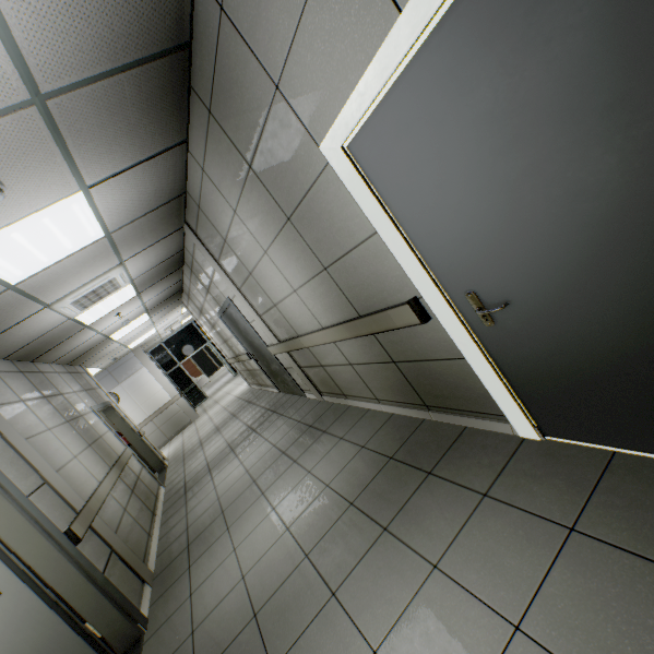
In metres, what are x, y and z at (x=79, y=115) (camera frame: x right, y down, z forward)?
(-1.53, -1.31, 2.14)

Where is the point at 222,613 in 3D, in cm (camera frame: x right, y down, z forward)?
(-81, 221, 267)

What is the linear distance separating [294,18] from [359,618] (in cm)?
306

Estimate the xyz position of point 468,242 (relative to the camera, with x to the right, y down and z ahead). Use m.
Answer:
(0.67, -0.40, 1.67)

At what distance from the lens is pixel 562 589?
1460mm

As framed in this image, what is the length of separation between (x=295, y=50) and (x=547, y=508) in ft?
8.56

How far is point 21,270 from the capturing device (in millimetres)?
3178

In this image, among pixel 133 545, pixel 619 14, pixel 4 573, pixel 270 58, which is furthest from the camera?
pixel 133 545

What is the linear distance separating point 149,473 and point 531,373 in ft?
24.2

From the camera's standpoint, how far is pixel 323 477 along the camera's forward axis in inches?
135

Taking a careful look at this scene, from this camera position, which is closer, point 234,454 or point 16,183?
point 16,183

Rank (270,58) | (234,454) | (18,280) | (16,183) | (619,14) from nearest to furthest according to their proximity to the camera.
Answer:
(619,14) < (270,58) < (16,183) < (18,280) < (234,454)

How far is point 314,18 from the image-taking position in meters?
1.54

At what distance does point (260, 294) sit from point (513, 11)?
12.3 feet

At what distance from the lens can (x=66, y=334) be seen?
5.66m

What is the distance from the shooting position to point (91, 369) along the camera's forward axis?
9.91 m

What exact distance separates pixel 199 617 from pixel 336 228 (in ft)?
10.7

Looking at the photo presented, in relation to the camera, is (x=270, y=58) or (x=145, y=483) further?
(x=145, y=483)

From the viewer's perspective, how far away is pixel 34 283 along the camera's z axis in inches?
139

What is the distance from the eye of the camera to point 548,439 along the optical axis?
2.14 metres

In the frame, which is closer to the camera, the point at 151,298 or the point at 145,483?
the point at 145,483

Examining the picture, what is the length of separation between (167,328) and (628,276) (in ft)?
43.1

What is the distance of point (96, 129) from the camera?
2335 millimetres
